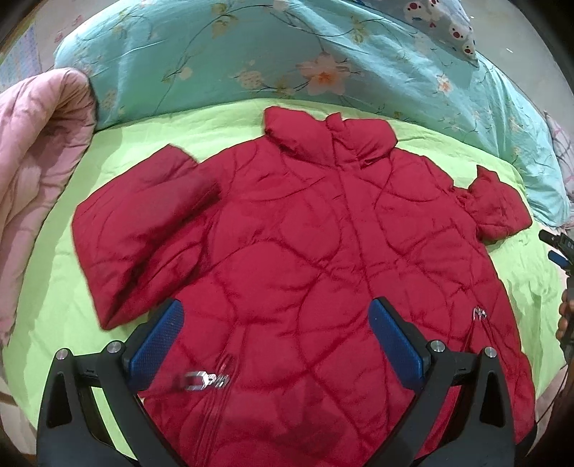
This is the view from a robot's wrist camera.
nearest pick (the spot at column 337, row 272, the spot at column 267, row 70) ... The spot at column 337, row 272
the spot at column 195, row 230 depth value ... 24.4 cm
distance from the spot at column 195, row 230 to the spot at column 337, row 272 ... 16.7 cm
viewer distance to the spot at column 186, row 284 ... 22.8 cm
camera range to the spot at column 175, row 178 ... 24.6 cm
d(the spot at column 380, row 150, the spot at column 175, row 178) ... 33.8 cm
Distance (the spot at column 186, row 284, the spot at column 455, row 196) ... 42.8 cm
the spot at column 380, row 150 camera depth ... 34.9 cm
